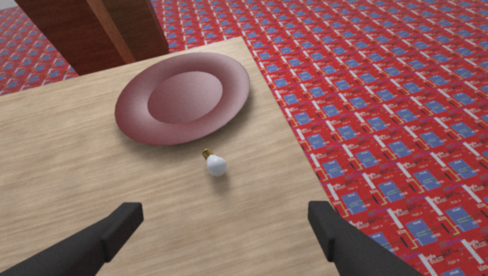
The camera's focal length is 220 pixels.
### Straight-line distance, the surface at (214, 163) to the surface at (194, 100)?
~16 cm

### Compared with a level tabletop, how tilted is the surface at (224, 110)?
~11°

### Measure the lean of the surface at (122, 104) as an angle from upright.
~79°

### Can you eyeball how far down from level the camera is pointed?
~52°

